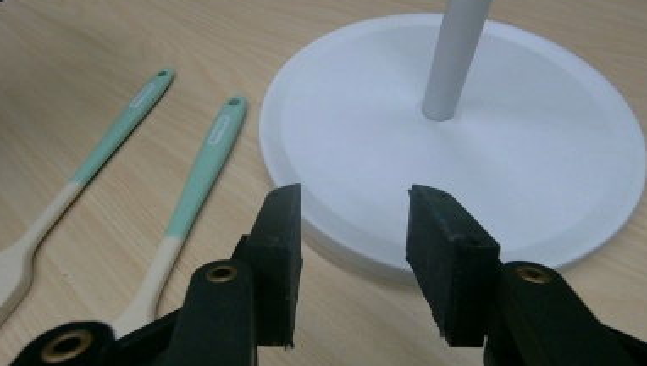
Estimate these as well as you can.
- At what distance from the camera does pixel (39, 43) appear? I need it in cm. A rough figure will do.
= 31
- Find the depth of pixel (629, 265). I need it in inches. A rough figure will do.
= 6
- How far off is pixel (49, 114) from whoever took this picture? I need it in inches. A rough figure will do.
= 10
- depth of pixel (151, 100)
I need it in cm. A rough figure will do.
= 24
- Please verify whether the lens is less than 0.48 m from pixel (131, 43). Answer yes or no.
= yes
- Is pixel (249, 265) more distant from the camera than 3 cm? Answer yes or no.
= yes
